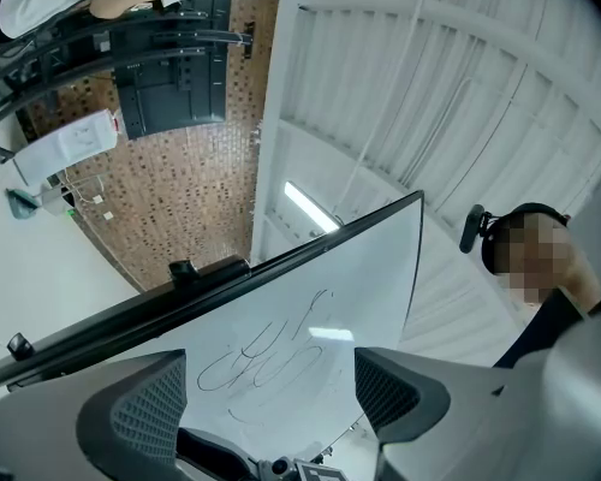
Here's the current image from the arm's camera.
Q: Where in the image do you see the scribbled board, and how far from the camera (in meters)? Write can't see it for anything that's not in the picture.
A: <289, 342>, 0.24 metres
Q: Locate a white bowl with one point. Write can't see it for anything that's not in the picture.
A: can't see it
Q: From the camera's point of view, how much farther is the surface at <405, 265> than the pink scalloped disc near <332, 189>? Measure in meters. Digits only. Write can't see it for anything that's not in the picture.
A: can't see it
